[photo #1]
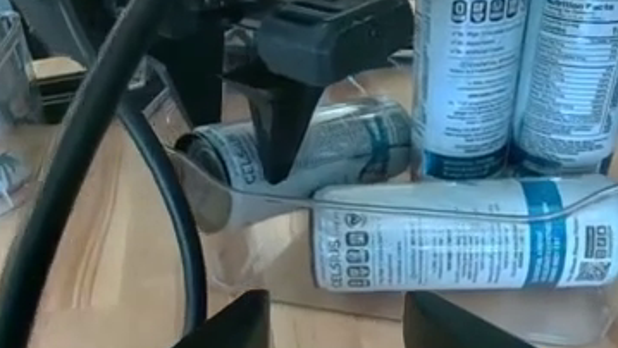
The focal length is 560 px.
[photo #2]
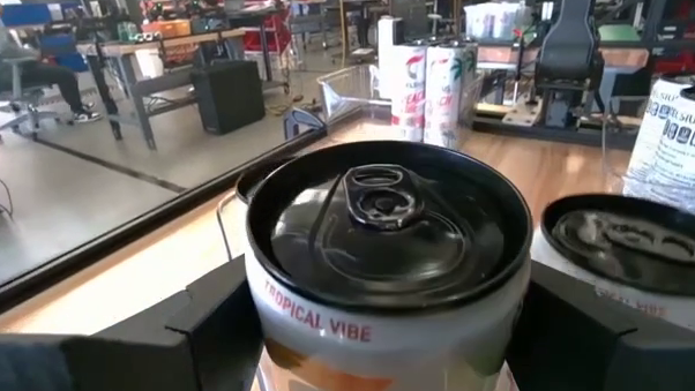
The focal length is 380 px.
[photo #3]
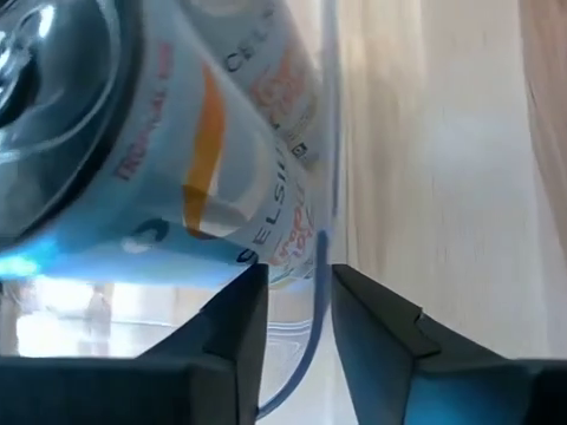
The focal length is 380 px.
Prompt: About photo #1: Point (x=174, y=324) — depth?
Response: ~30.7 centimeters

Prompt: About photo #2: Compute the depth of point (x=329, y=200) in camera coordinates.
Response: ~8.8 centimeters

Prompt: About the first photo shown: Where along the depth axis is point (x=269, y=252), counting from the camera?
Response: ~35.1 centimeters

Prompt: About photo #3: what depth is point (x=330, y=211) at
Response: ~19.6 centimeters

